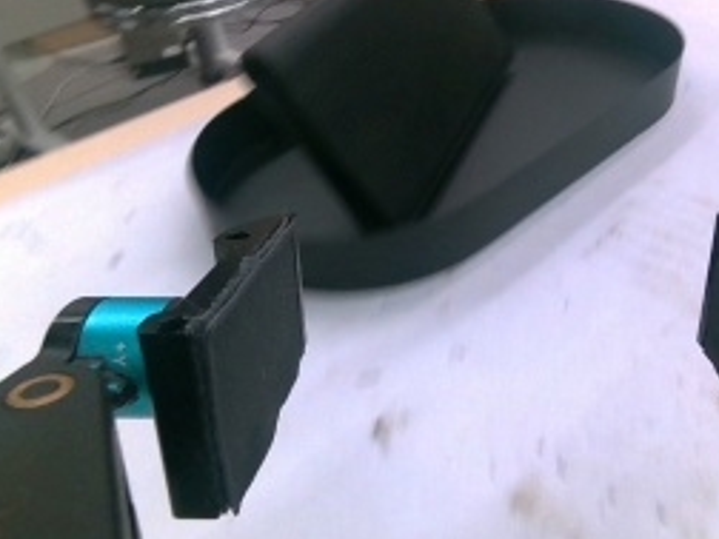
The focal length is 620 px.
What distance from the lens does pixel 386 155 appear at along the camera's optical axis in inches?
10.58

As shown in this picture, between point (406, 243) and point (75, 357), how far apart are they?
0.534ft

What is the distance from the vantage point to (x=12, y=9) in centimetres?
152.4

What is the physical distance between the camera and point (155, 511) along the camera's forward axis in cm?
19.9

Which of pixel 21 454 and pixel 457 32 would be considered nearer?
pixel 21 454

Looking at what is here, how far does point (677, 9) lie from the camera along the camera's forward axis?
42.6 centimetres

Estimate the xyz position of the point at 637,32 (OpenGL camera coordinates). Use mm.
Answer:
(173, 148, -361)

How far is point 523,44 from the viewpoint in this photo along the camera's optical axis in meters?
0.411

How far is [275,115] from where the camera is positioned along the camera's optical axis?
0.808ft

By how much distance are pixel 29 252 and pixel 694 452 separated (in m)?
0.293

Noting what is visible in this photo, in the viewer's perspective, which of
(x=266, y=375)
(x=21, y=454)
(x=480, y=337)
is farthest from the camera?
(x=480, y=337)

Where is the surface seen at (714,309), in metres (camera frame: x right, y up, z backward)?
(0.065, -0.007, -0.105)

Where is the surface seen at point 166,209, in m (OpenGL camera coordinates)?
(-0.093, 0.030, -0.319)

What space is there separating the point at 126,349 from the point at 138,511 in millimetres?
137

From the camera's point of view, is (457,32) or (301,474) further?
(457,32)

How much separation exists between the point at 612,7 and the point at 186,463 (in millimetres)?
397

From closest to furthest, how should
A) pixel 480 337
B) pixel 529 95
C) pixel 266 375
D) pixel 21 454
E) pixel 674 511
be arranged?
pixel 21 454 → pixel 266 375 → pixel 674 511 → pixel 480 337 → pixel 529 95

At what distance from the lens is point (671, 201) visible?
26.6 centimetres

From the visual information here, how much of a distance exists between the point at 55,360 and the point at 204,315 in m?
0.018

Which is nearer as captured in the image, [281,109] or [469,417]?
[469,417]

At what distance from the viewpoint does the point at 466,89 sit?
1.076 ft

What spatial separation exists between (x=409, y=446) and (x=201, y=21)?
96.7 centimetres

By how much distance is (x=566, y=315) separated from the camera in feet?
0.746
